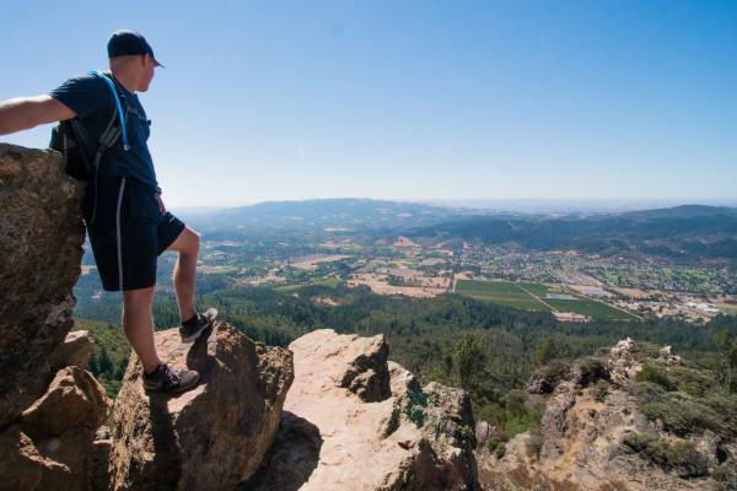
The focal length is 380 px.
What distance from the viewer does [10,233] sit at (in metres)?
3.21

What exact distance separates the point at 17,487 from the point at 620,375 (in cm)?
3168

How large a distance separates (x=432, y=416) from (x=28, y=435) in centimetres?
549

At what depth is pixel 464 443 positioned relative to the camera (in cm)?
664

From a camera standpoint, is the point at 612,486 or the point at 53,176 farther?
the point at 612,486

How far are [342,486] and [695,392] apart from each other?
29.4m

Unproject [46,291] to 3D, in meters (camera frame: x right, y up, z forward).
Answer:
(-3.13, -0.45, 3.71)

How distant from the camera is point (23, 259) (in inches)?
132

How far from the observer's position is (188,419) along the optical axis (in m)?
4.07

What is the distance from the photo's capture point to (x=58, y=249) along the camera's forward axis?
3.74 metres

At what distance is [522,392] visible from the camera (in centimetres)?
3681

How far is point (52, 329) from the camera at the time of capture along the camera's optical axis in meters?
3.81

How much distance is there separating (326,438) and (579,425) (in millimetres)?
19965

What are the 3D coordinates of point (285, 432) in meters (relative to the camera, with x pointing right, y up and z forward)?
(-1.23, -2.78, 5.67)

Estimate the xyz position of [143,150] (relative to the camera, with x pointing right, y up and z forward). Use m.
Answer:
(-2.25, 0.95, 3.82)

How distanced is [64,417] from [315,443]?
313 cm

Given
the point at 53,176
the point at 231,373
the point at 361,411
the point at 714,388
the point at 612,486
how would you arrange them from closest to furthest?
the point at 53,176
the point at 231,373
the point at 361,411
the point at 612,486
the point at 714,388

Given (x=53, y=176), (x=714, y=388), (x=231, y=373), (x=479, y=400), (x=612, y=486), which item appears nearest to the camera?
(x=53, y=176)

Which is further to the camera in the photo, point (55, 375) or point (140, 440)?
point (55, 375)

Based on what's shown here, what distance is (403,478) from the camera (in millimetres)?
4734

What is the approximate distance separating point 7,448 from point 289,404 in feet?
12.3

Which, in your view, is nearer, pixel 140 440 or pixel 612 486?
pixel 140 440

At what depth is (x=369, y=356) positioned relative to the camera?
7.92 m
